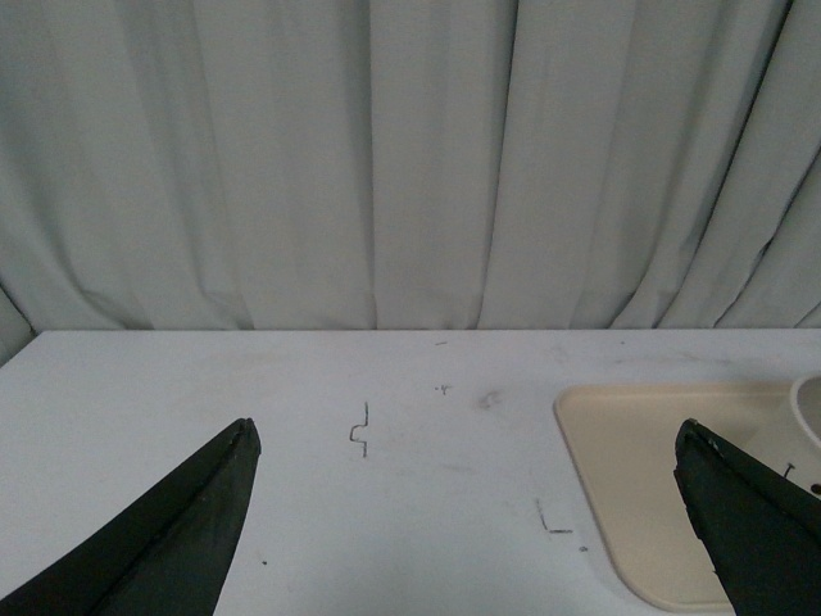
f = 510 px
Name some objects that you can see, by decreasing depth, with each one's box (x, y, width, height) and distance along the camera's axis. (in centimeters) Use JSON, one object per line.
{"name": "gray curtain", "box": [0, 0, 821, 331], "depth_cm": 48.0}
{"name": "white cup", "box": [743, 375, 78, 122], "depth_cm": 33.5}

